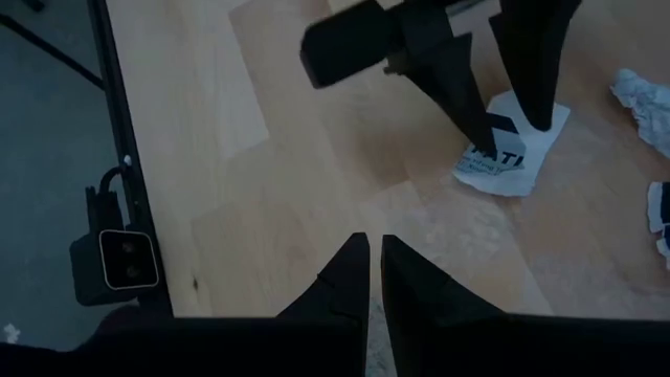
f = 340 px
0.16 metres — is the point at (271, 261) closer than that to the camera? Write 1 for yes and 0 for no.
0
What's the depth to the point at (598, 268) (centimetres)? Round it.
The depth is 20 centimetres.
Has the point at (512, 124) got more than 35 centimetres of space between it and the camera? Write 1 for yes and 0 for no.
0
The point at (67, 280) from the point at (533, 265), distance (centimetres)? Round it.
Straight line: 143 centimetres.
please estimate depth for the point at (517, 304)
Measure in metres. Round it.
Depth: 0.21 metres.
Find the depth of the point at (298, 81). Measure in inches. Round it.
Looks like 11 inches.
